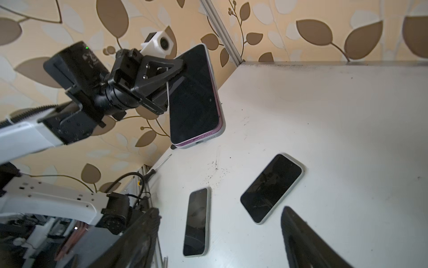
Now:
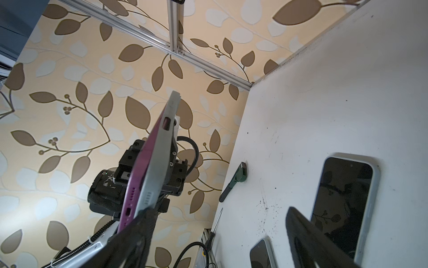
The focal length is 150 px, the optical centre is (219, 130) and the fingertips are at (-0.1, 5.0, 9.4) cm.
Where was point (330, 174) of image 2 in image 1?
[276, 164]
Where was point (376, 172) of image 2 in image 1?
[302, 174]
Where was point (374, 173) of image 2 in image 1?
[301, 174]
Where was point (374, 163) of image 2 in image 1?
[303, 169]
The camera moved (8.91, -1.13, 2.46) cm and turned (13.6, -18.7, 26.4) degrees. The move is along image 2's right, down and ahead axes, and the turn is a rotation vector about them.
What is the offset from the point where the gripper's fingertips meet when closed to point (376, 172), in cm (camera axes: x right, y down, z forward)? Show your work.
Same point in image 1: (302, 174)
Lens distortion: small, but non-square pixels can throw off triangulation
Estimated depth ~ 19.8 cm
Right of the camera ~ 20.8 cm
Down from the camera ~ 5.2 cm
Offset = (right, down, depth) - fingertips = (20.8, 5.2, 19.8) - (-0.1, 5.0, 9.4) = (20.9, 0.2, 10.4) cm
If I closed now, would that point be between the fingertips? no
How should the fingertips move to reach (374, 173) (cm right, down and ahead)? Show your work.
Same point in image 1: (301, 174)
Lens distortion: small, but non-square pixels can throw off triangulation
Estimated depth ~ 19.7 cm
Right of the camera ~ 20.4 cm
Down from the camera ~ 5.4 cm
Offset = (right, down, depth) - fingertips = (20.4, 5.4, 19.7) - (-0.1, 5.0, 9.4) = (20.5, 0.4, 10.3) cm
If I closed now, would that point be between the fingertips? no
